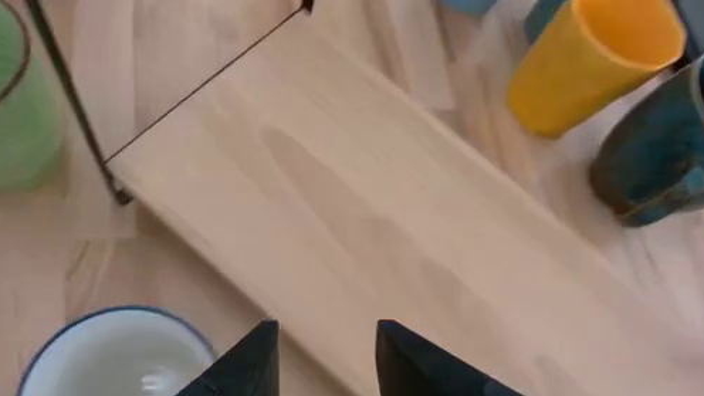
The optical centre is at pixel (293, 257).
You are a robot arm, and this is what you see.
from the fingertips to the handle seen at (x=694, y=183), what's the x, y, z offset in millimeters? axes are x right, y up, z backward.
250, 66, -183
Using camera axes x right, y up, z backward, what displacement in millimeters would take the gripper's fingertips to the orange mug?
202, 160, -240
